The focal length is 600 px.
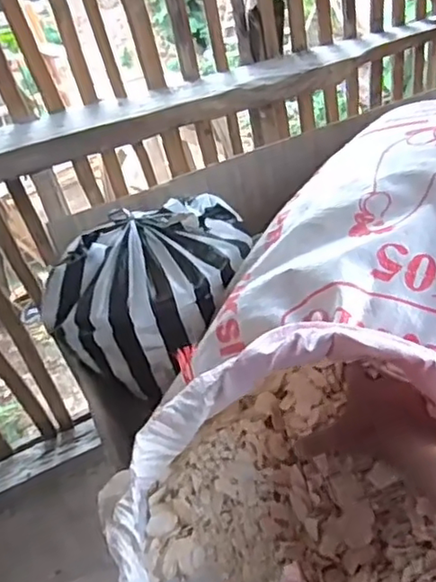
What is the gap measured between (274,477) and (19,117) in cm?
63.4

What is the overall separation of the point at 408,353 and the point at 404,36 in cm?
78.5

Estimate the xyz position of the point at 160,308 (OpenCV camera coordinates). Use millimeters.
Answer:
(-65, 18, 766)

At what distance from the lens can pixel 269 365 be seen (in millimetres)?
580

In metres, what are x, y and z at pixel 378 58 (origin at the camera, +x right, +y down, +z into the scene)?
(0.310, -0.452, 1.079)

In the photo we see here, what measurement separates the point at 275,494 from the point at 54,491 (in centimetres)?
74.9

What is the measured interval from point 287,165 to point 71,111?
0.372 meters

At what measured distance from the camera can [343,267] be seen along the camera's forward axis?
2.062 feet

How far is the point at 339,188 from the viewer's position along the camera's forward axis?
71.2 cm

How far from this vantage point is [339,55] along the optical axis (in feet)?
3.269

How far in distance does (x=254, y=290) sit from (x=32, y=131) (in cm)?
45.3

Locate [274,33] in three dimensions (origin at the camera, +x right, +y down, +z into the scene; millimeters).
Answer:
(99, -448, 994)

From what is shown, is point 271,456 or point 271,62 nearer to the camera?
point 271,456

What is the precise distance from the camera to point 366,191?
68.4 cm

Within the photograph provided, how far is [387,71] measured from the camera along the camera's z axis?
44.91 inches

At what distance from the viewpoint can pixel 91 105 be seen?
95.3cm

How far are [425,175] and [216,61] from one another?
481mm

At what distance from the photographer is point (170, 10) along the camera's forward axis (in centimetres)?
92.2

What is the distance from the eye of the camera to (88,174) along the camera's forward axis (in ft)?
3.383

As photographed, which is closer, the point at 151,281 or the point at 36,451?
the point at 151,281

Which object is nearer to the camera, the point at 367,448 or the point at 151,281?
the point at 367,448

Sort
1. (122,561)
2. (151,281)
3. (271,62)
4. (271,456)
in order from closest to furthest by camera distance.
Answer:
(122,561), (271,456), (151,281), (271,62)

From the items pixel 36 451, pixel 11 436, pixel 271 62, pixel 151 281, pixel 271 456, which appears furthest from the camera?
pixel 11 436
